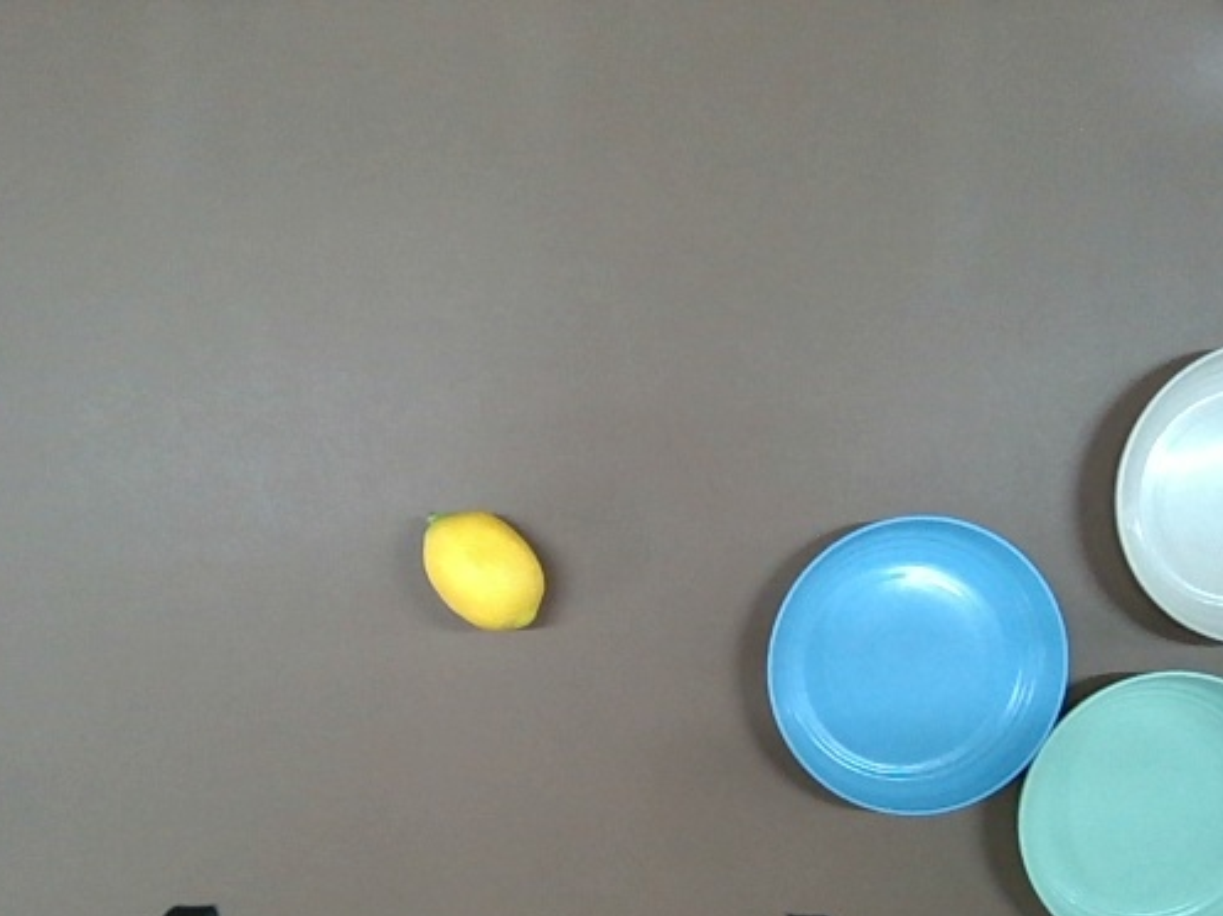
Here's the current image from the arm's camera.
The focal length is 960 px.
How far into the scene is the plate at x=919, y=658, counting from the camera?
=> roughly 640 millimeters
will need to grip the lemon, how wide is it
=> roughly 73 millimeters
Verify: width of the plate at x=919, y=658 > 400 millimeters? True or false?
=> false
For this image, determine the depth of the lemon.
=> roughly 593 millimeters
